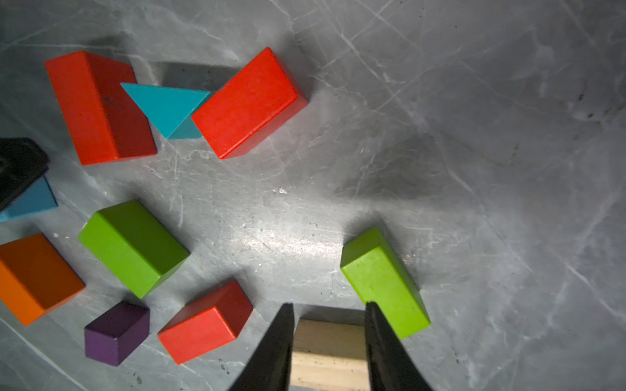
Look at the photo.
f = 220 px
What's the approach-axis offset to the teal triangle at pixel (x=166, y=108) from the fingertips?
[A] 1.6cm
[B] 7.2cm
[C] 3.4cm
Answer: B
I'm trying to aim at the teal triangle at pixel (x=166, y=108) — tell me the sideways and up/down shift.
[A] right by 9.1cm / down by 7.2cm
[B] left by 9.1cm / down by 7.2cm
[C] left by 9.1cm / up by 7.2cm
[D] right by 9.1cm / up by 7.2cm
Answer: C
